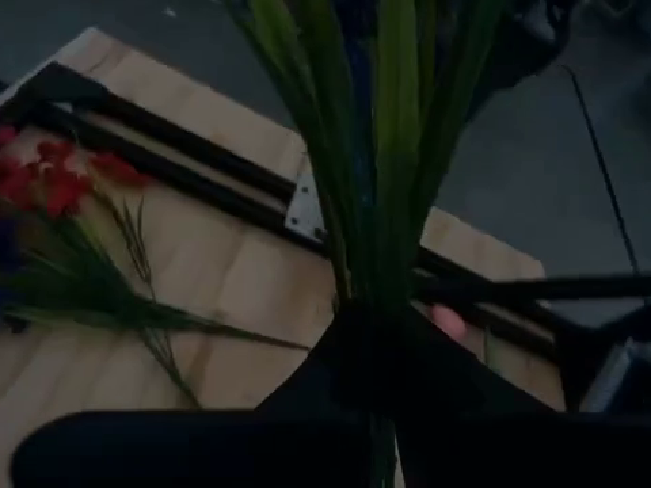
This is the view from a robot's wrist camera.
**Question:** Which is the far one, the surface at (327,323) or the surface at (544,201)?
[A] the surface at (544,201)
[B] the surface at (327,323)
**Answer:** [A]

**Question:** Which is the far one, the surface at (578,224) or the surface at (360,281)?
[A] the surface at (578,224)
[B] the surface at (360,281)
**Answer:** [A]

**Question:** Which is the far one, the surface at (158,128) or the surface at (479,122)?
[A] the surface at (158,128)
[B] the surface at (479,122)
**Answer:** [B]

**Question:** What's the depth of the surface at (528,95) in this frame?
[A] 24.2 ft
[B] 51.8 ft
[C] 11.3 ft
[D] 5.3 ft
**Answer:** [C]

